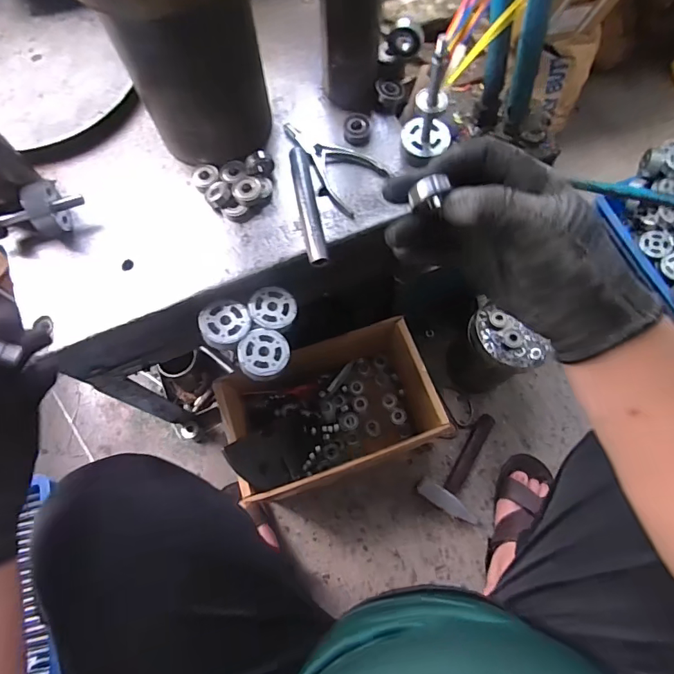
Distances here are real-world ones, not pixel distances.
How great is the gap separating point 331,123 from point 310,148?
5.0cm

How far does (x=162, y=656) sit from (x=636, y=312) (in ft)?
1.439

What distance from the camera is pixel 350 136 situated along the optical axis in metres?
0.535

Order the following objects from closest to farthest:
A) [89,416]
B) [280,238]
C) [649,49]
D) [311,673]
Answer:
1. [311,673]
2. [280,238]
3. [89,416]
4. [649,49]

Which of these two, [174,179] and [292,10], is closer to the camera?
[174,179]

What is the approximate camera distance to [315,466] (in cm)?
79.4

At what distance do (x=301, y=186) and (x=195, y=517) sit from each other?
34.7 centimetres

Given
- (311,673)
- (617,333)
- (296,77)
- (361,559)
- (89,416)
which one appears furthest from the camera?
(89,416)

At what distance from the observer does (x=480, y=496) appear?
2.746ft

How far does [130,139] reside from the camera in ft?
1.776

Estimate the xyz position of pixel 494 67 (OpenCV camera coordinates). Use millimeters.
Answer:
(195, -333, 569)

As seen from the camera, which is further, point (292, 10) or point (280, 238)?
point (292, 10)

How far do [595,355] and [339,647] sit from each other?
1.031ft

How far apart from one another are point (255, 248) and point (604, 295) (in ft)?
1.107

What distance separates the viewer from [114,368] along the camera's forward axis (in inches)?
21.67

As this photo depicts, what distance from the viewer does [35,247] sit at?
19.89 inches

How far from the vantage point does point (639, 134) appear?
109.9 cm

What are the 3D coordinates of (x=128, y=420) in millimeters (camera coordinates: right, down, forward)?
(-401, 160, 883)

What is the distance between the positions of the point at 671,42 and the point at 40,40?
136.6 centimetres

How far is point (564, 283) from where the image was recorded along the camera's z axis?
0.876 feet

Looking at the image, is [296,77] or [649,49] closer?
[296,77]

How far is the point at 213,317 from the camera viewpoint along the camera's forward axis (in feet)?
1.599

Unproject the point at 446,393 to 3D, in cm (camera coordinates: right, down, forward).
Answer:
(21.4, 11.0, 89.7)
